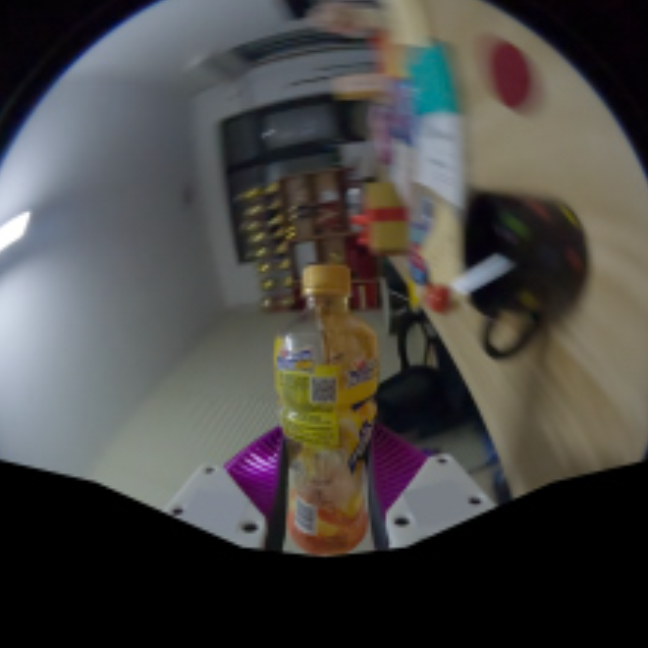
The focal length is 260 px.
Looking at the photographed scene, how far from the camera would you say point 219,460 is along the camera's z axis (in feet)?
4.76

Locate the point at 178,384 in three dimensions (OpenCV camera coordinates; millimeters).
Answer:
(-1471, 610, 2254)

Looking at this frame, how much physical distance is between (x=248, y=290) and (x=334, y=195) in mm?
1868

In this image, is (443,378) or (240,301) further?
(240,301)

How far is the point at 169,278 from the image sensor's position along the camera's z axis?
8.440 feet

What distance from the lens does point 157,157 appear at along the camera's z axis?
2.06 m

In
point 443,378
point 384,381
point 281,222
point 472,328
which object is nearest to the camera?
point 472,328

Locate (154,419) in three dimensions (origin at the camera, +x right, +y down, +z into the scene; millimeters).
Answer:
(-1496, 847, 1793)

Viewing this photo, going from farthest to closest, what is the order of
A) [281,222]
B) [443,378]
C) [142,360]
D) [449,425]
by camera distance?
[281,222], [142,360], [443,378], [449,425]

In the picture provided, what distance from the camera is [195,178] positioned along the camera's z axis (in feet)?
9.52

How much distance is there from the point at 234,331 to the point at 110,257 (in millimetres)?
1874

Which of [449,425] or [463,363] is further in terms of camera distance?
[449,425]

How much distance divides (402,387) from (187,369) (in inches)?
87.12

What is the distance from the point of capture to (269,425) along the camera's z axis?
1738 millimetres

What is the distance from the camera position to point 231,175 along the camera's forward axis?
10.058ft

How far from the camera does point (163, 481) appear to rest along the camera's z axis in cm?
124.5

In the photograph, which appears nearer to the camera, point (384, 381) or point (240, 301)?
point (384, 381)

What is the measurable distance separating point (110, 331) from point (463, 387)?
266.5cm

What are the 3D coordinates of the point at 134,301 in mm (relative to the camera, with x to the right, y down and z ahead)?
(-1876, -216, 2025)

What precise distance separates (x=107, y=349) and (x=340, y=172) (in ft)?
10.24

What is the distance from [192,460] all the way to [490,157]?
202.0cm

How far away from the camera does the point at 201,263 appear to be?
10.602ft

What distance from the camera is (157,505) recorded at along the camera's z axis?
3.483 ft
